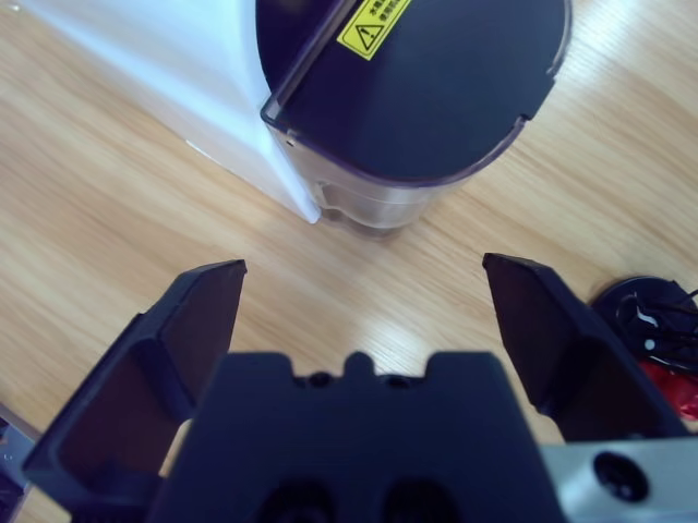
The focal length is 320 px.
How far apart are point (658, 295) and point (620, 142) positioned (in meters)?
0.13

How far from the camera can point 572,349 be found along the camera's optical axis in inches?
3.11

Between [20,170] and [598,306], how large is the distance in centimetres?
49.5

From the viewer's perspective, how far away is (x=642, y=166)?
0.892 ft

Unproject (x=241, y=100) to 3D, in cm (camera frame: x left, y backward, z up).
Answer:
(3.5, -9.8, 5.3)

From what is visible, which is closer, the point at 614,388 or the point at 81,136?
the point at 614,388

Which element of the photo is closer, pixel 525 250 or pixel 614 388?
pixel 614 388

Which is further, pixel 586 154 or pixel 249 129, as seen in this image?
pixel 586 154

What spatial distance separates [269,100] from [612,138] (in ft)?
1.00

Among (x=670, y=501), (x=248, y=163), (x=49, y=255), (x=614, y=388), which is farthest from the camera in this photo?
(x=49, y=255)

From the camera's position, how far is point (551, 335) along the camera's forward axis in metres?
0.09

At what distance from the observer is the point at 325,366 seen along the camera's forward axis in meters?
0.27

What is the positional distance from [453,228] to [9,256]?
1.221 ft

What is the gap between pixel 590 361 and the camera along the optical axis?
78mm

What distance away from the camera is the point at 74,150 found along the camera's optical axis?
265 millimetres

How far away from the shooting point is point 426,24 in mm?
100

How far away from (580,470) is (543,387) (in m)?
0.04

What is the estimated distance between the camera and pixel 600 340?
75mm

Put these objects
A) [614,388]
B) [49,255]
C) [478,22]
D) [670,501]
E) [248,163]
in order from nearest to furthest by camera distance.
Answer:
[670,501] < [614,388] < [478,22] < [248,163] < [49,255]

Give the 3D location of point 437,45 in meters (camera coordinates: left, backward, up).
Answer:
(-0.025, -0.100, 0.072)

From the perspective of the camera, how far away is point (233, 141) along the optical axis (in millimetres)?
135

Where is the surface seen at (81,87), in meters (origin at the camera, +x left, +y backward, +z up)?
(0.234, -0.266, 0.161)

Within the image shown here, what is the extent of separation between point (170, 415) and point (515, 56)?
5.71 inches
